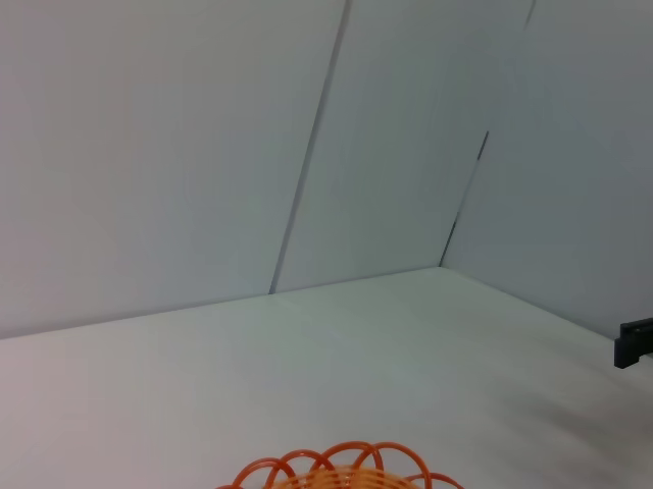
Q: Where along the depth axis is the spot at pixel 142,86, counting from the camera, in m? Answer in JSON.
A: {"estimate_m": 0.46}
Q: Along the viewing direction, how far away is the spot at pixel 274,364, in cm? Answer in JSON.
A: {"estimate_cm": 52}
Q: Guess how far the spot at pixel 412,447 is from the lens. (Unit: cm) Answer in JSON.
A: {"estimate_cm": 46}
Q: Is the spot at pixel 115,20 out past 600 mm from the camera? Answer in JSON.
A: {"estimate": false}
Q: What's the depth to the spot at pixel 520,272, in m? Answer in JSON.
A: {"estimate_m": 0.88}
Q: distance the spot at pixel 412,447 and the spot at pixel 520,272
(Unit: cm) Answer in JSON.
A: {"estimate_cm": 49}
